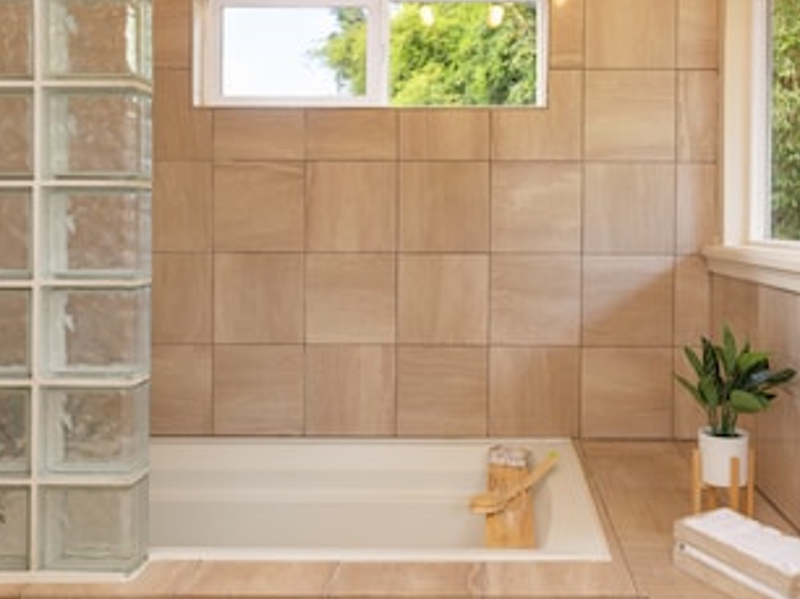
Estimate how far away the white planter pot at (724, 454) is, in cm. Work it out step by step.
Opposite edges: (706, 427), (706, 487)
True size ≈ 13.4 cm
Size in the image = 487 - 427 = 60 px
Focal length ≈ 800 px
Depth = focal length · true size / size in the image = 800 · 13.4 / 60 = 178.7 cm
